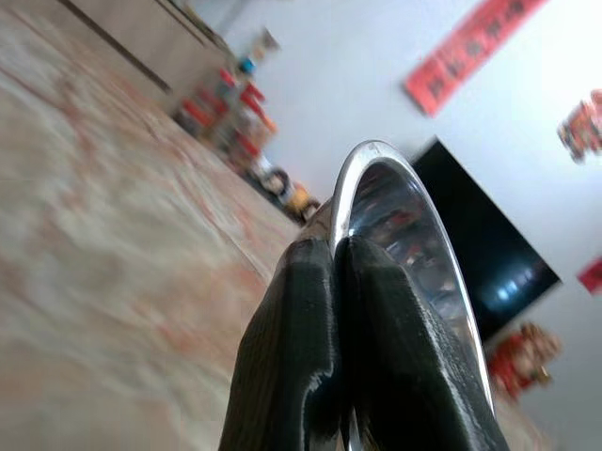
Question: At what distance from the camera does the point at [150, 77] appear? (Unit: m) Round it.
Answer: Roughly 1.02 meters

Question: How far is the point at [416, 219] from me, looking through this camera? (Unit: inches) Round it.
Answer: Roughly 8 inches

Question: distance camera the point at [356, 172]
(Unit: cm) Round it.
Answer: Roughly 12 centimeters

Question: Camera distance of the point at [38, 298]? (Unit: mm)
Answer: Roughly 249 millimeters

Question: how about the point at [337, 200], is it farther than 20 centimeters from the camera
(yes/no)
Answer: No

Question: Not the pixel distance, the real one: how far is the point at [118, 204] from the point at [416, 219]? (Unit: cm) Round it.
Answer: Roughly 34 centimeters

